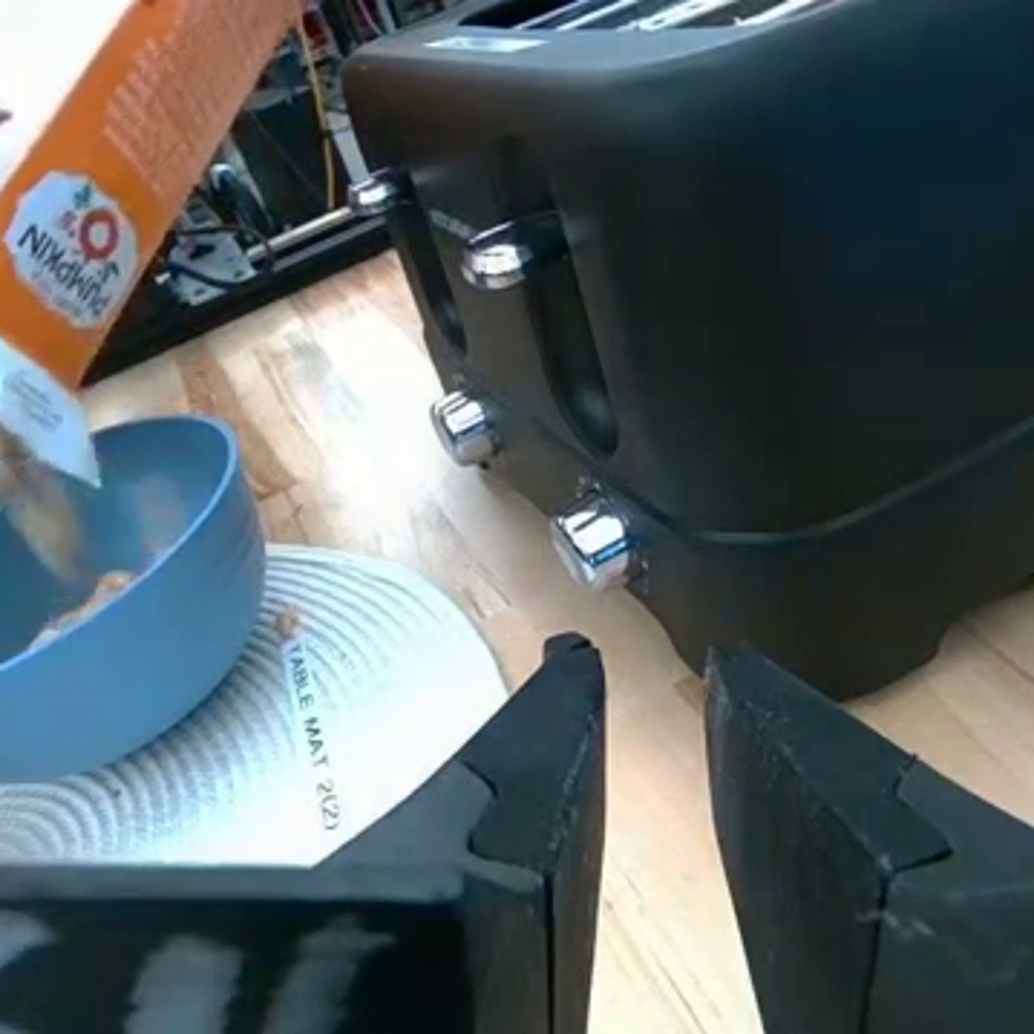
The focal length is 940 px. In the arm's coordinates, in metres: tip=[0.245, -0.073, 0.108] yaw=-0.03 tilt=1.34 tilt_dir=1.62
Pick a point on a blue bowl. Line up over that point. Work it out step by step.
Blue bowl: at (38, 612)
Spot straight below the gripper: below the image
Error right in the image ≈ -0.256 m
Error up in the image ≈ 0.203 m
Image right, in the arm's axes = (cos(yaw), sin(yaw)) = (cos(-0.03), sin(-0.03)) = (1.000, -0.030)
Image up, in the arm's axes = (-sin(yaw), cos(yaw)) = (0.030, 1.000)
Move = error right * image right + error up * image up = -0.256 * (1.000, -0.030) + 0.203 * (0.030, 1.000) = (-0.250, 0.211) m
Goal = tip + move = (0.245, -0.073) + (-0.250, 0.211) = (-0.005, 0.138) m
Distance to move = sqrt((-0.250)^2 + 0.211^2) = 0.327 m
Lined up before moving (within 0.02 m)? 0.327 >= 0.02, so no
